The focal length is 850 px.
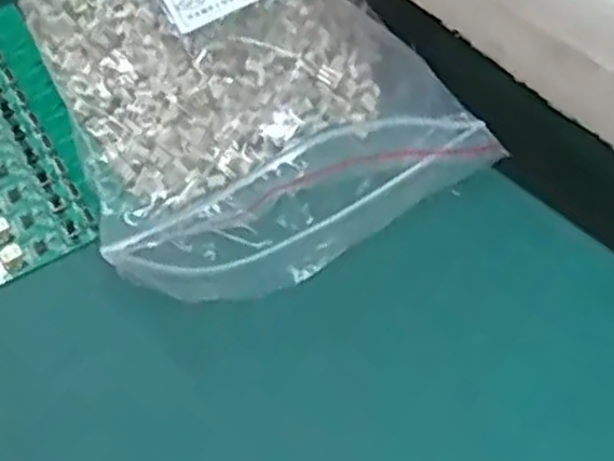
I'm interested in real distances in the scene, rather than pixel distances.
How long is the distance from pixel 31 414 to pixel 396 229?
15.1 cm

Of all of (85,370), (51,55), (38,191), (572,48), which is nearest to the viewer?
(572,48)

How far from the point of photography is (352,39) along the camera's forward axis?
39.3 cm

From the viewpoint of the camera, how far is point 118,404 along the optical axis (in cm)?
31.2

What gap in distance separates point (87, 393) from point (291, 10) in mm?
192

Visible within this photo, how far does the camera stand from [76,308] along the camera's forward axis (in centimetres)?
32.5

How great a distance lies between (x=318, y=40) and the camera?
388mm

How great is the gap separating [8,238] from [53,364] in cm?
5.6

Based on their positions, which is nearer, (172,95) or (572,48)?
(572,48)

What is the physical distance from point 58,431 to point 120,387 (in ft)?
0.087

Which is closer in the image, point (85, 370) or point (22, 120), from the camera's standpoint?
point (85, 370)

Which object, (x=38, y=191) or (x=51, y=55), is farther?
(x=51, y=55)

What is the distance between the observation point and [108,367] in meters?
0.316

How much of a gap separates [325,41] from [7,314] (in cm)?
18.2

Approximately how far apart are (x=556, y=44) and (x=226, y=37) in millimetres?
149

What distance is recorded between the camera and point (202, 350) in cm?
31.7

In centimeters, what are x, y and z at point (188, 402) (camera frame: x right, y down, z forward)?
(-4.3, 6.2, 31.4)

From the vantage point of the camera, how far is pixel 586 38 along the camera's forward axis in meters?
0.277

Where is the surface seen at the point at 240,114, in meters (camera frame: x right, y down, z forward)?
(-0.029, -0.050, 0.370)

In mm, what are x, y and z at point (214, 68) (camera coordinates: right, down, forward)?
(-41, -72, 374)

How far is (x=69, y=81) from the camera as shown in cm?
37.5

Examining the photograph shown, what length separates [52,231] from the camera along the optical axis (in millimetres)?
341

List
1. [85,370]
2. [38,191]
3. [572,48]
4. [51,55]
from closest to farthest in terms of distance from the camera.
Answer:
[572,48] < [85,370] < [38,191] < [51,55]
